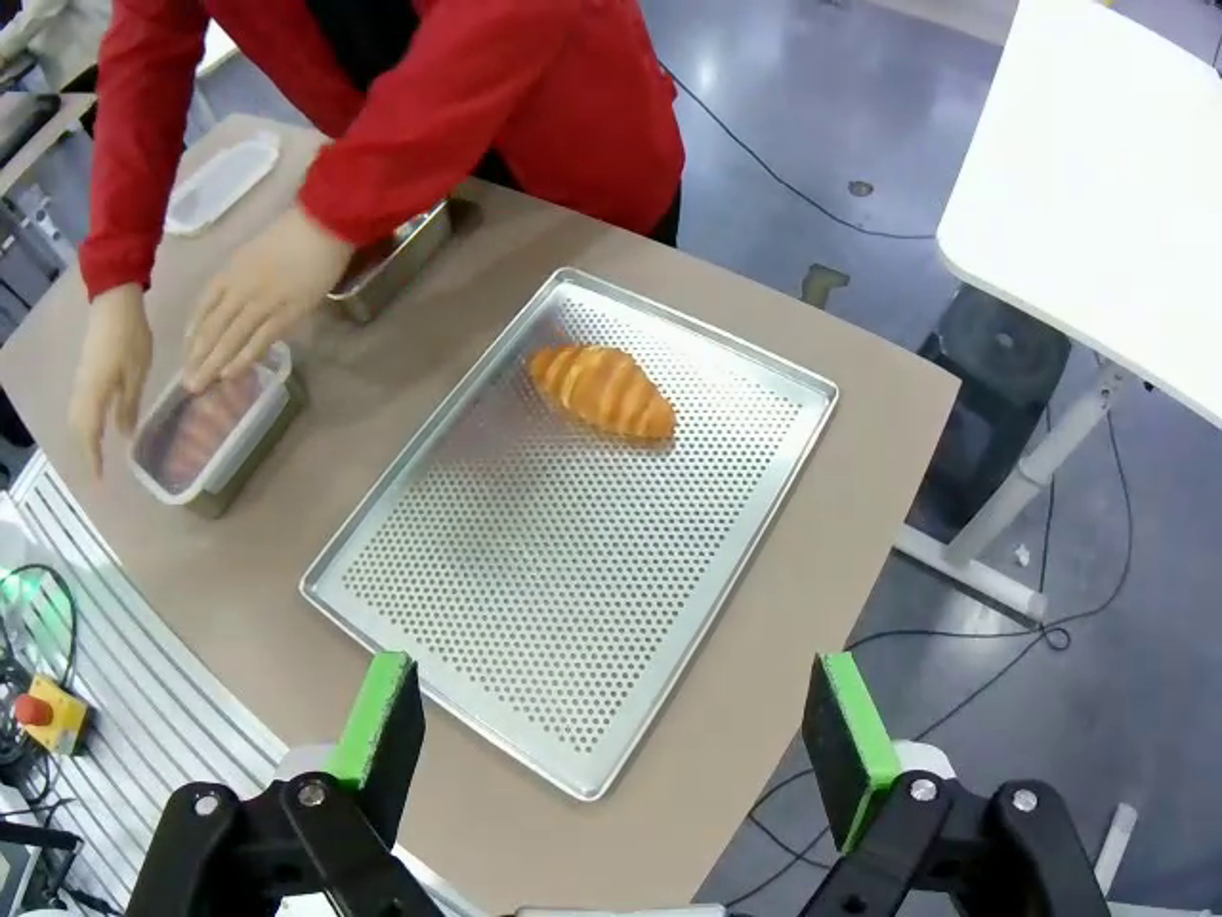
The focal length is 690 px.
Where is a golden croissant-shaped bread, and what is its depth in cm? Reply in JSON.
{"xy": [602, 390], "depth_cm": 57.4}
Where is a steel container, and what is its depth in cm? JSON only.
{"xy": [392, 258], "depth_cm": 65.5}
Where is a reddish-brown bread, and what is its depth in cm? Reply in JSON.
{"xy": [197, 425], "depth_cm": 60.1}
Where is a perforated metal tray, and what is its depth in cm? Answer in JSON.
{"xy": [554, 593], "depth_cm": 53.9}
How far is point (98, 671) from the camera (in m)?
0.675
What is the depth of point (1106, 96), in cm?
83.2
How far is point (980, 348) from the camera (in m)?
1.163
